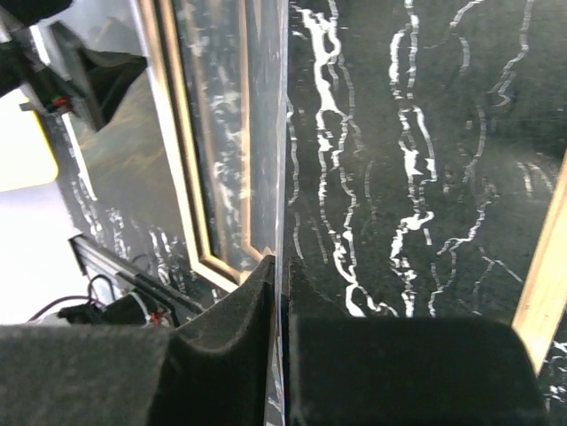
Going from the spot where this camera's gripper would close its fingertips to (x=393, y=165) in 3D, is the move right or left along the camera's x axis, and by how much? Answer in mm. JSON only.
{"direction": "right", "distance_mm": 70}

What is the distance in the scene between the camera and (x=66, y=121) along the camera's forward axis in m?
0.598

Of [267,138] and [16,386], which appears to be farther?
[267,138]

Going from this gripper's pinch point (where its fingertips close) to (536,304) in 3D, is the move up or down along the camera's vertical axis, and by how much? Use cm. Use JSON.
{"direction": "down", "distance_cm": 3.2}

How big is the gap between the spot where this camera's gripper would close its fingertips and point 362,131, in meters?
0.129

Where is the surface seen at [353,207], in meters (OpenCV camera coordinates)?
(0.050, -0.004, 0.272)

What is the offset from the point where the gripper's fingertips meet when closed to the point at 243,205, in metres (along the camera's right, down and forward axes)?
(-0.036, -0.026, 0.216)

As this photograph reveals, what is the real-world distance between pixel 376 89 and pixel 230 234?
226 mm

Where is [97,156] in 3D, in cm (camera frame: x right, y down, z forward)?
(-26.9, -8.1, 56.6)

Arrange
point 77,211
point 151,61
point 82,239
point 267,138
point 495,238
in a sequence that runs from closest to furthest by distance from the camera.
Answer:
point 495,238
point 267,138
point 151,61
point 77,211
point 82,239

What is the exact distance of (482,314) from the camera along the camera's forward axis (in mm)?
231

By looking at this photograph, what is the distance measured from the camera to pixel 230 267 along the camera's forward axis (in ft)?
1.369

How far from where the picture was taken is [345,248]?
0.957ft

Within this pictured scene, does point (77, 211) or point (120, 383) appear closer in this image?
point (120, 383)

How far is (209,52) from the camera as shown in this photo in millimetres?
316

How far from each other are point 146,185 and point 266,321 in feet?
1.445

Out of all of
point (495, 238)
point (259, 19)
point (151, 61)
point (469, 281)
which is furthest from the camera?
point (151, 61)

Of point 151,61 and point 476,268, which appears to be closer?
point 476,268

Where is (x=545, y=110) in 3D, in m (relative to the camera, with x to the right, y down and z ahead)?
(0.120, -0.047, 0.170)

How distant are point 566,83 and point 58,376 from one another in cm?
20.4

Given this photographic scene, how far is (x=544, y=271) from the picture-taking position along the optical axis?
195mm

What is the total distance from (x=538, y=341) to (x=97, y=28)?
48.9cm

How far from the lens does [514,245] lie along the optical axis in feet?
0.663

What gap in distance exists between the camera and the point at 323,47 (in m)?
0.239

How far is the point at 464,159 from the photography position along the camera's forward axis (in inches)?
8.04

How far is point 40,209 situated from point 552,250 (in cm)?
89.8
